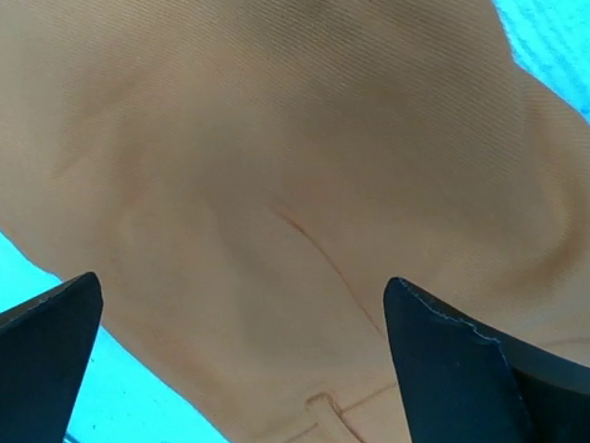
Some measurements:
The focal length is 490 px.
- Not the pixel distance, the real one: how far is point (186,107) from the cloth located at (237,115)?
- 0.8 in.
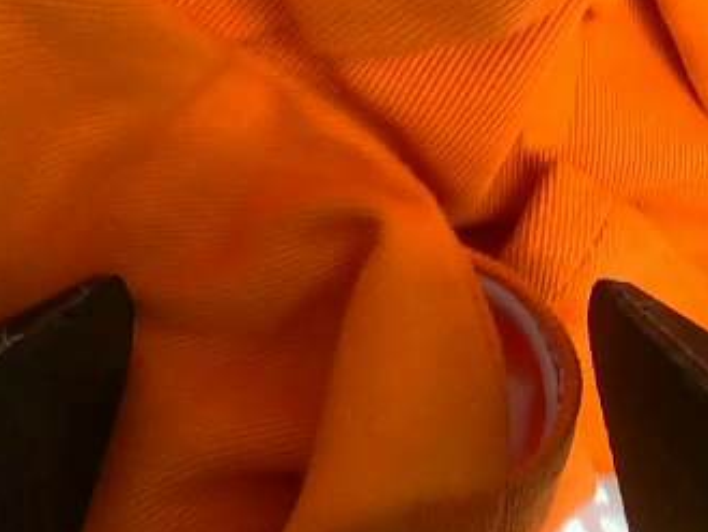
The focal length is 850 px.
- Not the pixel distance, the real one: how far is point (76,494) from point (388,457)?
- 1.9 in.
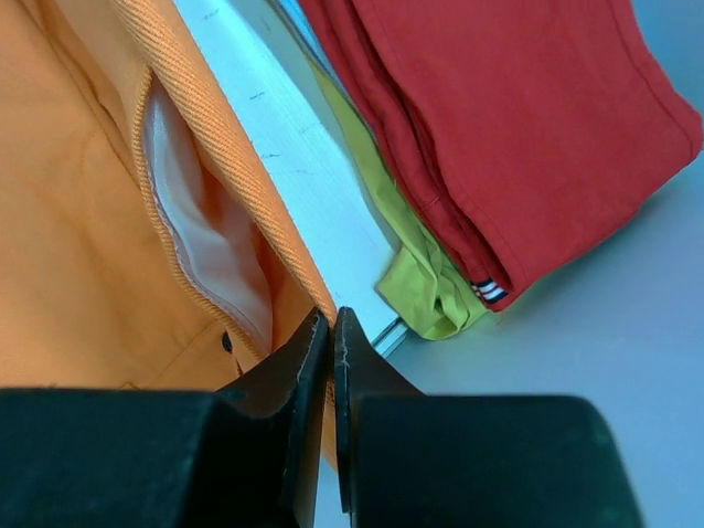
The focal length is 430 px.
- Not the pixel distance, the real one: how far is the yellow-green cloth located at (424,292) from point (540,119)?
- 6.1 in.
